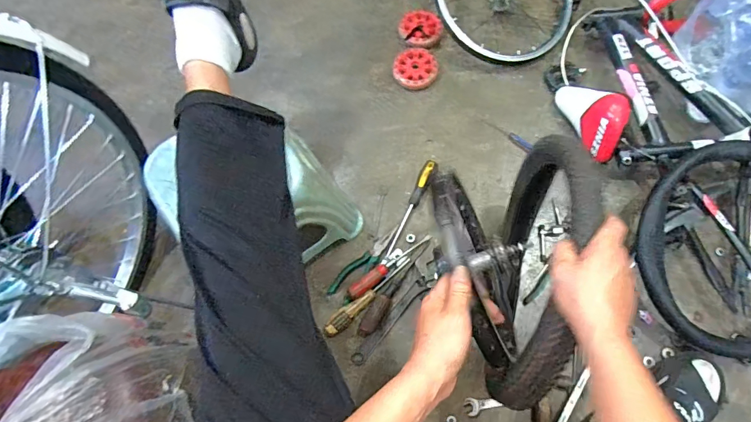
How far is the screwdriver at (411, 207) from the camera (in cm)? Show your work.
Opposite edges: (432, 159), (388, 257)
Real size across the view ~ 21.8 cm
Apparent size = sqrt((432 - 388)**2 + (257 - 159)**2) = 107 px
Focal length ~ 400 px
Depth = focal length * real size / apparent size = 400 * 21.8 / 107 = 81.5 cm
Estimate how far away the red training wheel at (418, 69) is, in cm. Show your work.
Opposite edges: (392, 69), (438, 69)
Real size across the view ~ 10.4 cm
Apparent size = 438 - 392 = 46 px
Depth = focal length * real size / apparent size = 400 * 10.4 / 46 = 90.4 cm
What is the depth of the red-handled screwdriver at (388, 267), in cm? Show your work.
Opposite edges: (347, 297), (430, 236)
Real size across the view ~ 19.8 cm
Apparent size = sqrt((430 - 347)**2 + (297 - 236)**2) = 103 px
Depth = focal length * real size / apparent size = 400 * 19.8 / 103 = 76.9 cm
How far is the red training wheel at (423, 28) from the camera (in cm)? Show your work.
Opposite edges: (397, 28), (443, 28)
Real size across the view ~ 10.6 cm
Apparent size = 443 - 397 = 46 px
Depth = focal length * real size / apparent size = 400 * 10.6 / 46 = 92.2 cm
